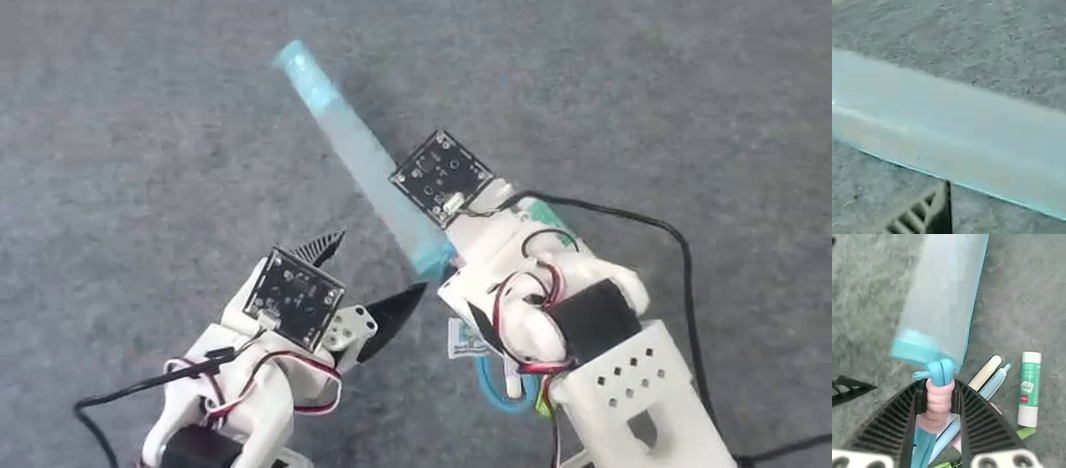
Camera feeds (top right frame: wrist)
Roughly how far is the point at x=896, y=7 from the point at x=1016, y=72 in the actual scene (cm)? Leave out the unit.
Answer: 13.7
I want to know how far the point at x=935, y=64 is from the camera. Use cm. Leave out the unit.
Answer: 35.7
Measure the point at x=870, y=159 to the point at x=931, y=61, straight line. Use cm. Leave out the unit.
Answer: 8.3
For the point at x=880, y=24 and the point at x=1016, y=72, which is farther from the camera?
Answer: point at x=880, y=24
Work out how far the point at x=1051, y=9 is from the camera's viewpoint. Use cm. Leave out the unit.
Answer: 34.9
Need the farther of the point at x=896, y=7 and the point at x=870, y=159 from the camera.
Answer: point at x=896, y=7
